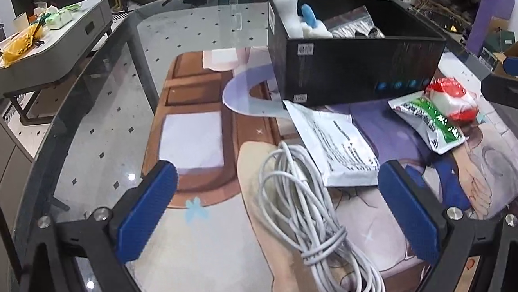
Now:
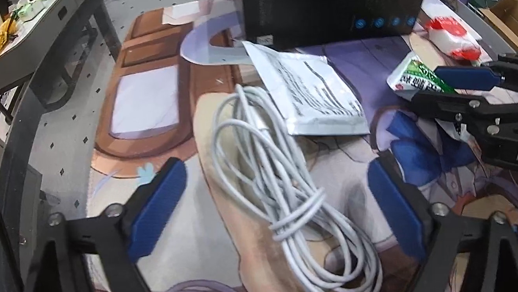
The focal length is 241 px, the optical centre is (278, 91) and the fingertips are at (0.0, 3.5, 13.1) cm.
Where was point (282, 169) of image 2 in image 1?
[317, 212]
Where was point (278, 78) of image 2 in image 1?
[314, 138]
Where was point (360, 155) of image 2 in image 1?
[374, 201]
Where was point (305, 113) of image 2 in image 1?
[335, 169]
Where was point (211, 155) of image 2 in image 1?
[257, 197]
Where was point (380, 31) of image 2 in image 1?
[398, 91]
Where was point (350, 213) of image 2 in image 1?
[364, 247]
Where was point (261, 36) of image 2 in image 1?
[298, 94]
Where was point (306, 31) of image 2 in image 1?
[336, 92]
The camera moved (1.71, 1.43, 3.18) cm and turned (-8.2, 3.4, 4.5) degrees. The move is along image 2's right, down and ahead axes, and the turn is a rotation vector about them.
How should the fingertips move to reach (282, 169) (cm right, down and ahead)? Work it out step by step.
Same point in image 1: (317, 212)
Lens distortion: too large to triangulate
Estimated depth ~ 9.8 cm
Right of the camera = (x - centre x) * depth / focal length = (282 - 278) * 9.8 / 241 = 0.2 cm
Down from the camera = (y - centre y) * depth / focal length = (169 - 91) * 9.8 / 241 = 3.2 cm
From the fingertips = (right, down, depth) - fingertips = (0.2, 3.2, 9.8) - (0.0, 3.5, 13.1) = (0.2, -0.3, -3.3) cm
Between the fingers? maybe
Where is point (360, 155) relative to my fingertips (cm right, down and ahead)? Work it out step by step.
Same point in image 1: (374, 201)
Lens distortion: too large to triangulate
Estimated depth ~ 13.6 cm
Right of the camera ~ 5.0 cm
Down from the camera ~ 3.8 cm
From the fingertips = (right, down, depth) - fingertips = (5.0, 3.8, 13.6) - (0.0, 3.5, 13.1) = (5.0, 0.3, 0.5) cm
Between the fingers? no
